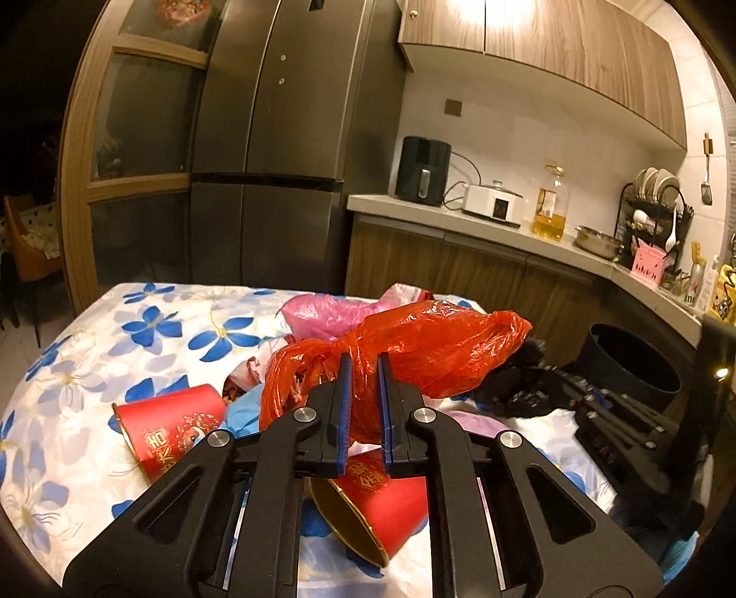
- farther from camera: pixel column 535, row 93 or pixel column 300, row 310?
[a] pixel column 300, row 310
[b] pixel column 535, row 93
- [b]
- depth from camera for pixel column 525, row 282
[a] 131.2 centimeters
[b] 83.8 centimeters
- [b]
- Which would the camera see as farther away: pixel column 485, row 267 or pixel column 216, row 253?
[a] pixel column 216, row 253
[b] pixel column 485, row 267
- [a]
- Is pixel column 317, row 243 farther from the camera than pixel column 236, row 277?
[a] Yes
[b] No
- [b]
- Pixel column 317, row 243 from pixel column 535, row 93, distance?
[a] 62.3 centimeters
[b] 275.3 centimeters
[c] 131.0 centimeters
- [c]
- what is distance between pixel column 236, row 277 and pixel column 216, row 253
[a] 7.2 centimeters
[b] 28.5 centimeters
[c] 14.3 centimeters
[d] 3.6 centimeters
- [c]
